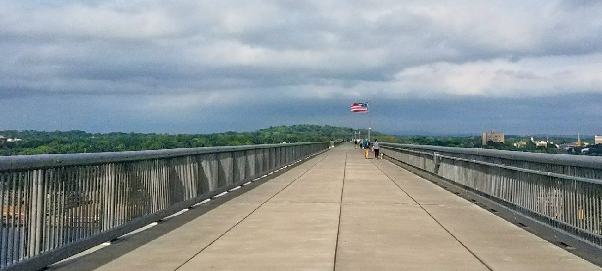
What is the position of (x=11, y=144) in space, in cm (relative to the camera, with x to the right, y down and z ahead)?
(-513, 17, 1083)

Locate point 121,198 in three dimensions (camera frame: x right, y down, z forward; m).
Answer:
(-2.78, 0.98, 9.36)

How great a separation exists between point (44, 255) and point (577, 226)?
697 centimetres

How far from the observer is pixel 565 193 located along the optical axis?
28.5ft

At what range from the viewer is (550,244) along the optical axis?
8.85 meters

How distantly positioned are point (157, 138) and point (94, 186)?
768 inches

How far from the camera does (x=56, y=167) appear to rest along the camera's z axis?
7.20 m

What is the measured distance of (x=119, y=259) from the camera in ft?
25.9

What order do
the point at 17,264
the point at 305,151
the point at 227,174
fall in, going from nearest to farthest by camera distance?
the point at 17,264 → the point at 227,174 → the point at 305,151

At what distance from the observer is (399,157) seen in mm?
39563

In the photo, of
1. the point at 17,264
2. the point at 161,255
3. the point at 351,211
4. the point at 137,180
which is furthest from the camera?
the point at 351,211

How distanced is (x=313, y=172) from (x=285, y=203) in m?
13.8

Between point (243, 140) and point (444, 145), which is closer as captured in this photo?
point (444, 145)

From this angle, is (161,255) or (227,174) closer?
(161,255)

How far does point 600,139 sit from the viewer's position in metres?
17.0

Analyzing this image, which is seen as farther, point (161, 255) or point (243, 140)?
point (243, 140)

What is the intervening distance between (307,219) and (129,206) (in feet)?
11.3

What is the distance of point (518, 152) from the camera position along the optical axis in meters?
11.0

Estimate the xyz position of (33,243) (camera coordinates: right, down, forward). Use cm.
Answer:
(-298, 121, 677)

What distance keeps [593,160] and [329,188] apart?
1166cm

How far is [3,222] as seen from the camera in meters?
6.15

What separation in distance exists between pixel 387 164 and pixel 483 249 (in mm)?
28874

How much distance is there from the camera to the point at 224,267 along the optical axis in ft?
23.8
